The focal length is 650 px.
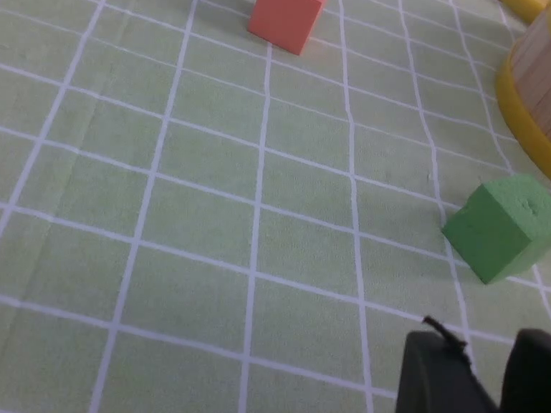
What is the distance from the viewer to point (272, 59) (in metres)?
0.37

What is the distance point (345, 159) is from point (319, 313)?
0.10 m

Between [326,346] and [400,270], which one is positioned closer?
[326,346]

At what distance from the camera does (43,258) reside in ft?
0.75

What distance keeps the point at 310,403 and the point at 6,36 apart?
21.8cm

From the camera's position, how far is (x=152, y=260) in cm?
24.5

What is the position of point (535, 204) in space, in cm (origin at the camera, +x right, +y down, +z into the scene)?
(11.7, -0.1, 30.4)

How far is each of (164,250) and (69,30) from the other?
0.14 m

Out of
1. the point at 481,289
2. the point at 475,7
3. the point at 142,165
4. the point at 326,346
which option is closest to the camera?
the point at 326,346

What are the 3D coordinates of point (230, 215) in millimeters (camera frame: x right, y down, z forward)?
(-19, 4, 277)

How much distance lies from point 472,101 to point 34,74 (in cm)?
27.0

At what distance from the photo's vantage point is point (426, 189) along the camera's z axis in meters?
0.34

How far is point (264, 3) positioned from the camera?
0.37m

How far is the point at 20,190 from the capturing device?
244 mm

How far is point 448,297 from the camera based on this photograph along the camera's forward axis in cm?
29.3

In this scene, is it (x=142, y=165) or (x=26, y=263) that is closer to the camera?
(x=26, y=263)

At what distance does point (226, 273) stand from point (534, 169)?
22.4 centimetres

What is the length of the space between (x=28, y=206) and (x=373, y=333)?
0.14 metres

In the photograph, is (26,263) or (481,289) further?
(481,289)

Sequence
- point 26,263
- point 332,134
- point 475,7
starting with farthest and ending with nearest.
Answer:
point 475,7 → point 332,134 → point 26,263

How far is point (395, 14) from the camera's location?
471 mm

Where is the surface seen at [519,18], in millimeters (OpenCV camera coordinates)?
(197, -152, 546)

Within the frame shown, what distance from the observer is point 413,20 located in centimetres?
47.4
